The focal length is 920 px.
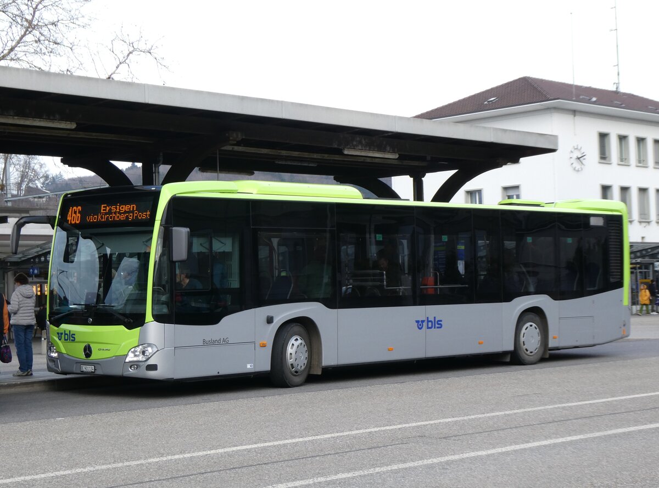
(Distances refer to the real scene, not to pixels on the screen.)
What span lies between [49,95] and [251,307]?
5.21m

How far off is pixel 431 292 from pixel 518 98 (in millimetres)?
44694

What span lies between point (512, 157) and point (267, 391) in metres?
13.3

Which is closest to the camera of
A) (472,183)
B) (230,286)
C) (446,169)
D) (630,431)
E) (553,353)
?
(630,431)

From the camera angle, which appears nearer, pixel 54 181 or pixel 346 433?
pixel 346 433

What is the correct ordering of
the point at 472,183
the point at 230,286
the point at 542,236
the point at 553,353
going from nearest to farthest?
the point at 230,286 → the point at 542,236 → the point at 553,353 → the point at 472,183

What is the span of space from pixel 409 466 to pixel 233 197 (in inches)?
253

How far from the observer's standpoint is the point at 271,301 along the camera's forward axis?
1298 cm

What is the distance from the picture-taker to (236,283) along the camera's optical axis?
1261 centimetres

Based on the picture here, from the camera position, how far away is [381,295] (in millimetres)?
14453

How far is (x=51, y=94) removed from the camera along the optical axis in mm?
14617

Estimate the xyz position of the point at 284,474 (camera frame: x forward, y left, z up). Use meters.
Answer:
(6.87, 0.34, -1.72)

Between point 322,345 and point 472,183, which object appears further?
point 472,183

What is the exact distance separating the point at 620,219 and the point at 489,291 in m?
4.41

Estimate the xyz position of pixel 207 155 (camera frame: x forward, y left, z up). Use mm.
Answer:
(18625, 2471, 1796)

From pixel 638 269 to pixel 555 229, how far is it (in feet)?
111

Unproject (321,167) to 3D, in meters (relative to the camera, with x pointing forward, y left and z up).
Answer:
(24.25, 0.21, 2.03)

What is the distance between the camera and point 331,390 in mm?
13055

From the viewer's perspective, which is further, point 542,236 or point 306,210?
point 542,236

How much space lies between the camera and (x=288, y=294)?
43.4 feet

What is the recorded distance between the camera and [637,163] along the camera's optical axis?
5825cm

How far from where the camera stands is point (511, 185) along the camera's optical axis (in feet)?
182

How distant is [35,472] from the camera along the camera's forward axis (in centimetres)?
708
